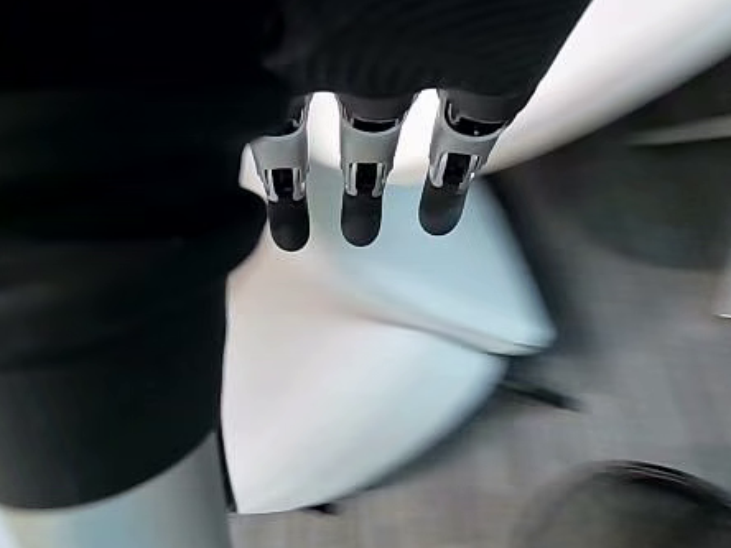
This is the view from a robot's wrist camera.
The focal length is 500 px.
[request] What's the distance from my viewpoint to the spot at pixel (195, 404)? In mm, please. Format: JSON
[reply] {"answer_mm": 64}
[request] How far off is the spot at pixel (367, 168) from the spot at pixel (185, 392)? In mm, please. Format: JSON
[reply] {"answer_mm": 103}
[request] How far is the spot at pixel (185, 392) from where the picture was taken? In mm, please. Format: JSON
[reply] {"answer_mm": 62}
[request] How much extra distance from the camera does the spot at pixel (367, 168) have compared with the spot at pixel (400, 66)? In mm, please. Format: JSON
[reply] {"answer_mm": 79}
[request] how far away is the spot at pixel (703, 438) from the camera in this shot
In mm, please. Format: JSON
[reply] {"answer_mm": 589}
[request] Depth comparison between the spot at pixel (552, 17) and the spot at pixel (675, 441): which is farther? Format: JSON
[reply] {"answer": "spot at pixel (675, 441)"}
